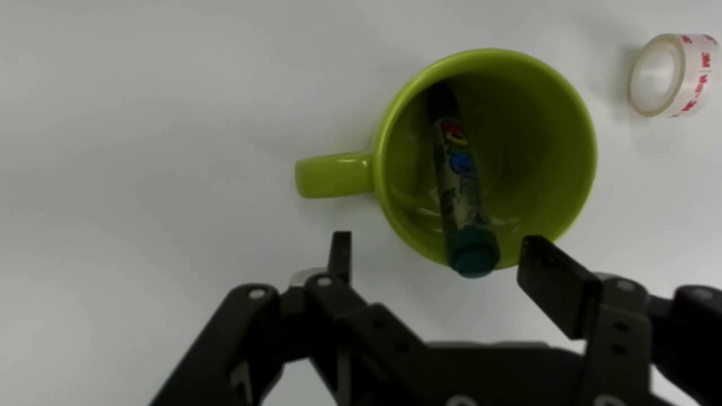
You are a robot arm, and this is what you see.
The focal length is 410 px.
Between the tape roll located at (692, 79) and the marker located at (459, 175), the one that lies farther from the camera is the tape roll.
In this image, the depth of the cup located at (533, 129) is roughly 188 millimetres.
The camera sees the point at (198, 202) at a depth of 250 millimetres.
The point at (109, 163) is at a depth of 245 millimetres.
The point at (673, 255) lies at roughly 260 millimetres from the camera.
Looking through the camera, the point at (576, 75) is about 241 millimetres away.
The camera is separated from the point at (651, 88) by 225 millimetres.
